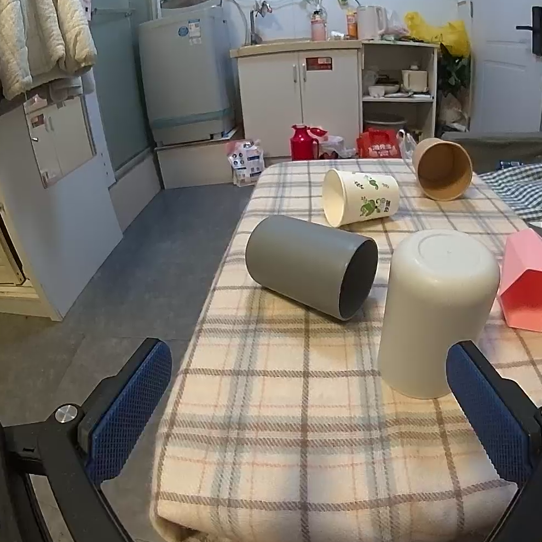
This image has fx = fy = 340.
After an up-down flip of the picture, where would the grey cup at (324, 268) sit relative to the brown paper cup at (443, 164): right or left?
Answer: left
Which way would you flick the white printed paper cup at (352, 196), left or right from the camera's view, to widen its gap to the brown paper cup at (443, 164)?
Answer: left
Going from the bottom of the image toward the top, which do you get to later: the brown paper cup at (443, 164) or the grey cup at (324, 268)?
Answer: the brown paper cup
